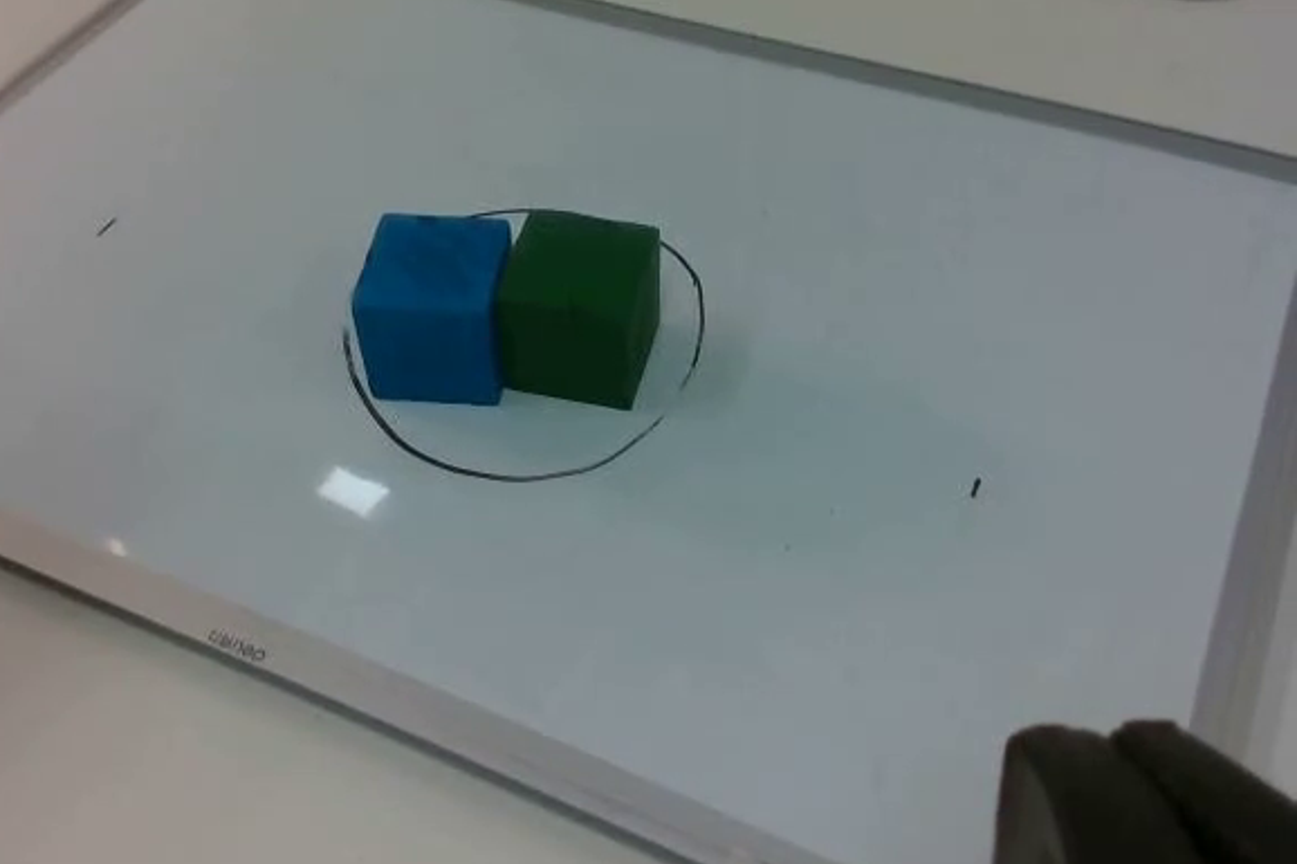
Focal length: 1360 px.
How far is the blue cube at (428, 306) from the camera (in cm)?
49.5
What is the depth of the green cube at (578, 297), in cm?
48.8
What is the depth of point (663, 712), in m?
0.419
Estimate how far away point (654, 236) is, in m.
0.484
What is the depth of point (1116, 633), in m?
0.430
